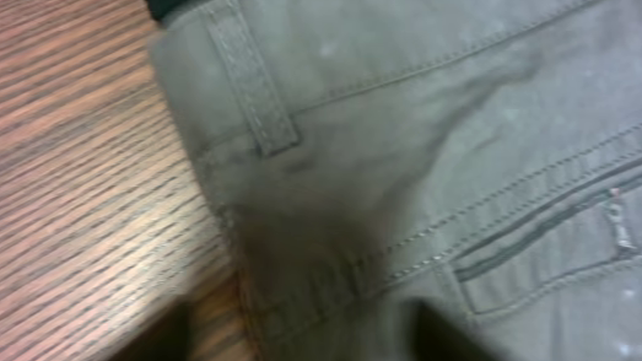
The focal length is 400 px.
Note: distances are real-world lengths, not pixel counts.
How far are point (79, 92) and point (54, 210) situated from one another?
42 millimetres

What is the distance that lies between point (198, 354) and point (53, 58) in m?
0.12

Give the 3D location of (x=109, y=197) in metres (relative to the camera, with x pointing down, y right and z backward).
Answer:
(0.006, -0.073, -0.134)

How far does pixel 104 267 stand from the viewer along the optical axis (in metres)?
0.13

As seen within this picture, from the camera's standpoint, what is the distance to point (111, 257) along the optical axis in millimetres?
131

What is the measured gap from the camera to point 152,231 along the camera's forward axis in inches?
5.32

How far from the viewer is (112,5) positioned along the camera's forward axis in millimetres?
144

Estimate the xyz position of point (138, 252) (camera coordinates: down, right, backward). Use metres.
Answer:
(0.025, -0.063, -0.133)

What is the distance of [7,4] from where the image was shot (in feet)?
0.45

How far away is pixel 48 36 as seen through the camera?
137 millimetres

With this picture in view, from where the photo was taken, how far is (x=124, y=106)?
0.14m

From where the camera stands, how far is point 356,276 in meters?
0.13

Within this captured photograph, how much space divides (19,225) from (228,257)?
0.07 m

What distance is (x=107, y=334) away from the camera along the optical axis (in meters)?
0.13

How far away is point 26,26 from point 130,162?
0.207 feet

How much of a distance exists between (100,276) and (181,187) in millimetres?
40

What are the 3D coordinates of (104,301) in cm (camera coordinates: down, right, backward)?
(4.0, -7.2, -12.9)

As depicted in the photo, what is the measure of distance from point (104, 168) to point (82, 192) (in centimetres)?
1.1
